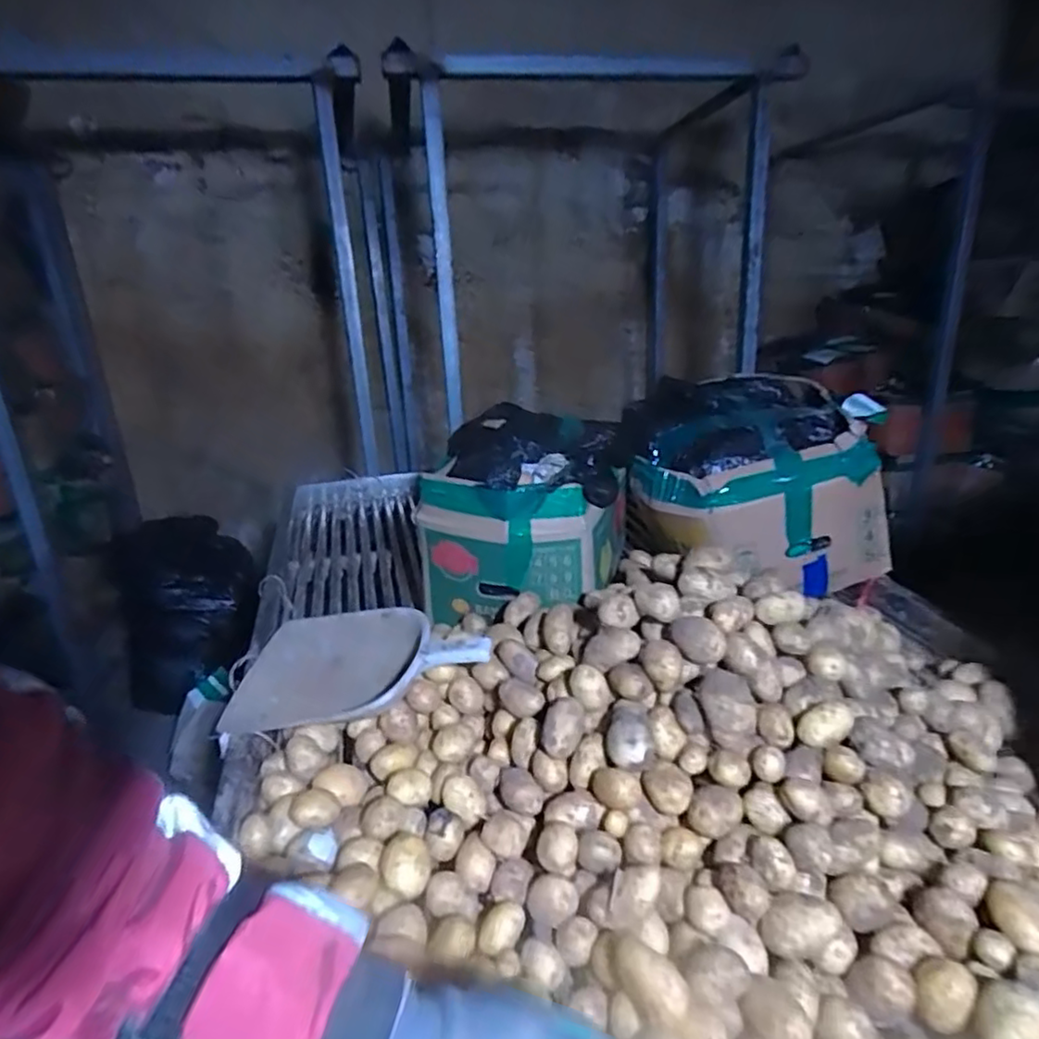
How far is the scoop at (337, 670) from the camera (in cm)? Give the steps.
Endpoints: (234, 690), (490, 655)
Actual span ~ 32.4 cm
Apparent span = sqrt((490 - 234)**2 + (690 - 655)**2) = 258 px
Focal length ~ 650 px
Depth = focal length * actual span / apparent span = 650 * 32.4 / 258 = 81.6 cm
